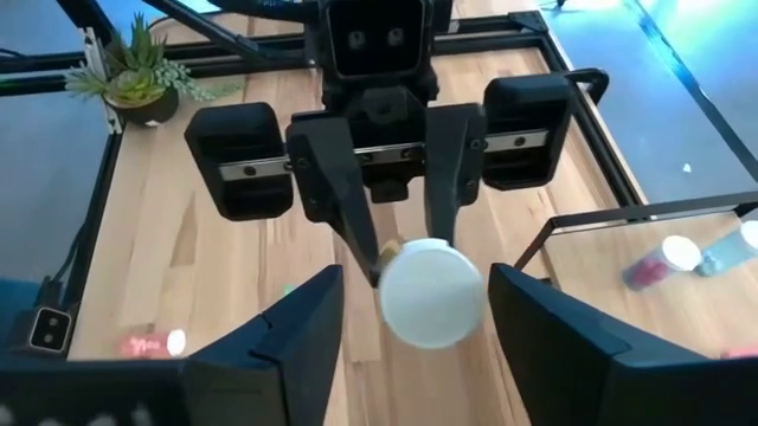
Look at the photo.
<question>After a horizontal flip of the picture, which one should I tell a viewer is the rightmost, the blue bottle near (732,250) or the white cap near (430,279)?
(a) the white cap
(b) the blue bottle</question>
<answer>a</answer>
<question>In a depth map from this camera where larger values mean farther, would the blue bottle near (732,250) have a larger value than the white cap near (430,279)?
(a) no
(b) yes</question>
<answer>b</answer>
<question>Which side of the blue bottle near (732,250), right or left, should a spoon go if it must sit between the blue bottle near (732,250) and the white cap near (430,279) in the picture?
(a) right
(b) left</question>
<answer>b</answer>
